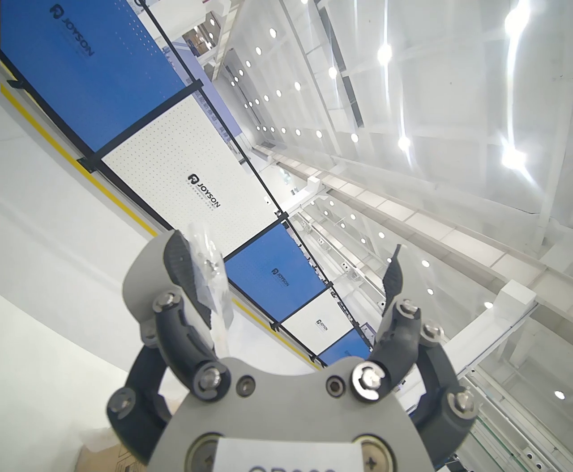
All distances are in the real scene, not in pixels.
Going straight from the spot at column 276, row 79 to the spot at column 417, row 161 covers 9.63 m.
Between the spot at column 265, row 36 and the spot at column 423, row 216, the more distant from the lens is the spot at column 265, row 36.
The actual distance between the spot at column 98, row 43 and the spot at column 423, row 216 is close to 10.33 m.
